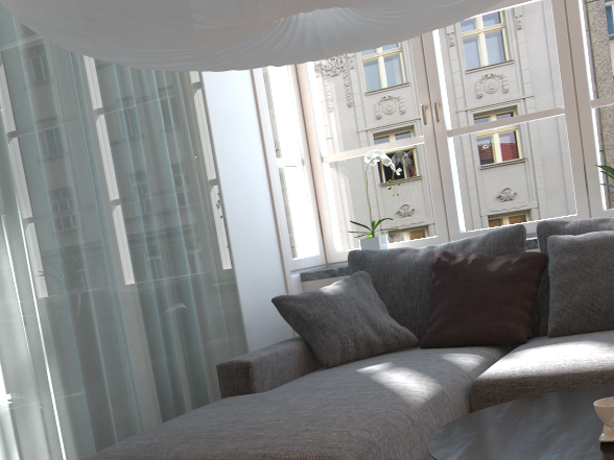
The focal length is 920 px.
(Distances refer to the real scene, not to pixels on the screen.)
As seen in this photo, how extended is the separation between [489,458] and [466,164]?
6160 centimetres

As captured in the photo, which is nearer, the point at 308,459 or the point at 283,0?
the point at 283,0

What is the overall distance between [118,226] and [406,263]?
132 cm

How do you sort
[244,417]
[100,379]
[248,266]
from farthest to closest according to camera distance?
[248,266] → [100,379] → [244,417]

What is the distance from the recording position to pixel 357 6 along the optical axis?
222 cm

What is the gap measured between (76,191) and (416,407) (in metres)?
1.40

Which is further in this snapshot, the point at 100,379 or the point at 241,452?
the point at 100,379

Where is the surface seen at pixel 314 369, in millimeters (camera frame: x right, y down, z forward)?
(33, 584, 3833)

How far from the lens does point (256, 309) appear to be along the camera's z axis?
4.22m

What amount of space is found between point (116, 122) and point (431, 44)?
1802mm

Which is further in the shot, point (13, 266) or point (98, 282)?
point (98, 282)

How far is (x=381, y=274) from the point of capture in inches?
162

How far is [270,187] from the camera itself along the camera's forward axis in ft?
14.8

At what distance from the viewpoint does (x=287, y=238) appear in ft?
15.1

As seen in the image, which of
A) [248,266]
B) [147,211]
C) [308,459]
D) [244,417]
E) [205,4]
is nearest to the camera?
[205,4]

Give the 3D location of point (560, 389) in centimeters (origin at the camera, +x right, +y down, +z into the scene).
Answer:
(82, 51, 293)

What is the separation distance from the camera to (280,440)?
8.01 feet

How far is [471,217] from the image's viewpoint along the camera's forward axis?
62226 millimetres

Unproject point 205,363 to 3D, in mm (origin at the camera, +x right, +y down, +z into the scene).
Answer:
(-420, 548, 3771)

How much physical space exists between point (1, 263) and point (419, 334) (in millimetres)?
1810

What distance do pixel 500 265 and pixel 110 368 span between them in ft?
5.31

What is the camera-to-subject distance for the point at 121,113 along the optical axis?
3.55m

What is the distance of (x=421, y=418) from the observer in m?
2.68
